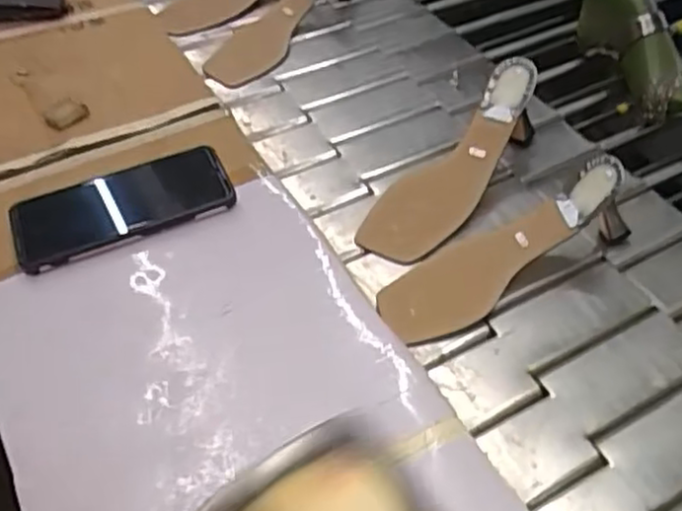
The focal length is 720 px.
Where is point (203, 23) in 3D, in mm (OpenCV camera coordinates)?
(-157, -271, 873)

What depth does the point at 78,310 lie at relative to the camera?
54.7cm

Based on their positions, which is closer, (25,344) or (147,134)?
(25,344)

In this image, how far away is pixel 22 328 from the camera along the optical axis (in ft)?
1.774

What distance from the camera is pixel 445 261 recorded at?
1.937 feet

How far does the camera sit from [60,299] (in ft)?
1.812

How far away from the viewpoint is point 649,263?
584mm

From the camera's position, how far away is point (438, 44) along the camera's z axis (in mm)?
830

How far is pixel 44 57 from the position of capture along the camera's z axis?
29.90 inches

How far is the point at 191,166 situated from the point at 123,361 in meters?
0.178

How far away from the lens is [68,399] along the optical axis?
1.673ft

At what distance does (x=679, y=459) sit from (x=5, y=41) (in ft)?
2.389

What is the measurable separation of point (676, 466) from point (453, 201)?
0.279m

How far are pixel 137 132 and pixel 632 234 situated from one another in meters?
0.446

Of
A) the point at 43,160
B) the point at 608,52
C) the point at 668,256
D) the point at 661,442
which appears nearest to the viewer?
the point at 661,442

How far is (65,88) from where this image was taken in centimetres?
72.0

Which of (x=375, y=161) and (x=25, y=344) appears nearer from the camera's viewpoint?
(x=25, y=344)

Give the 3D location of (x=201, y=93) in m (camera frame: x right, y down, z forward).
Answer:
(-0.130, -0.154, 0.707)

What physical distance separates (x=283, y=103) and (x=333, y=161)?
10.9 cm

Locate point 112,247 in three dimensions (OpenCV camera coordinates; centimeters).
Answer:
(-17.1, -0.6, 57.0)

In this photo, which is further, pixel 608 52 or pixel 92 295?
pixel 608 52

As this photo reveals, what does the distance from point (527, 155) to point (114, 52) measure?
43.7 cm

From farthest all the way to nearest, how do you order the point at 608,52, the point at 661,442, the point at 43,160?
the point at 608,52, the point at 43,160, the point at 661,442
